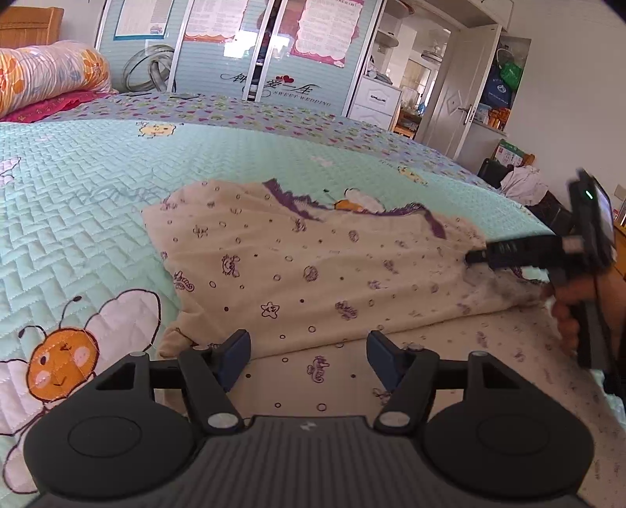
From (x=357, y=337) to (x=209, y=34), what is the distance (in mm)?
2281

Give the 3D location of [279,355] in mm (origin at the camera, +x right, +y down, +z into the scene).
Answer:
(-15, 50, 154)

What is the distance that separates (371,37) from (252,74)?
96.5 cm

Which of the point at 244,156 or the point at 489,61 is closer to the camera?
the point at 244,156

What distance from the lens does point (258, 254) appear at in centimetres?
21.1

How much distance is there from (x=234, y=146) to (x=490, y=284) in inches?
17.74

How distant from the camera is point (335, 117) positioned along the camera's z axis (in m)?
1.245

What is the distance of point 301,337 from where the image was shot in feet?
0.545

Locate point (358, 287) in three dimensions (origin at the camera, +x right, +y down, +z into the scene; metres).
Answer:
(0.038, 0.017, 0.214)

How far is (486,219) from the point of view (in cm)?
54.5

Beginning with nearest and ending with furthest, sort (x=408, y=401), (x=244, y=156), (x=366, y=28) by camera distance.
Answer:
(x=408, y=401)
(x=244, y=156)
(x=366, y=28)

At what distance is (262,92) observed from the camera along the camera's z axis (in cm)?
186.3

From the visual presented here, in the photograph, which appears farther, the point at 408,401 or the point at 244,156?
the point at 244,156

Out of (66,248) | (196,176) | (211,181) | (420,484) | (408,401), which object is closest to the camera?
(420,484)

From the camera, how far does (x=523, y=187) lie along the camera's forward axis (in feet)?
4.915

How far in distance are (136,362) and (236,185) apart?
0.786 feet

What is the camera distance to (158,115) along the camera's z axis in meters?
0.629

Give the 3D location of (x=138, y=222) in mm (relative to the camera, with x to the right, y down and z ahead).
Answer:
(-152, -39, 227)

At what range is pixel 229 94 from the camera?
1.835 metres

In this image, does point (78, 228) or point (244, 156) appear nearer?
point (78, 228)

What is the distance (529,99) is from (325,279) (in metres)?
2.754

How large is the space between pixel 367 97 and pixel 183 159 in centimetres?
212.1

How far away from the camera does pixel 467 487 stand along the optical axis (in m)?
0.035
